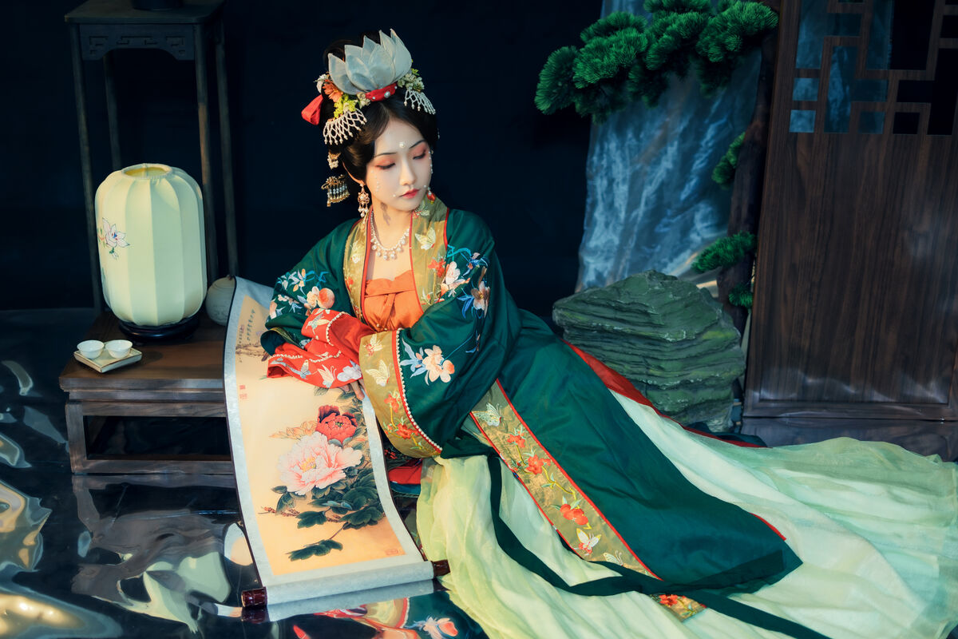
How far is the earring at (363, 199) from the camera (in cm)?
251.0
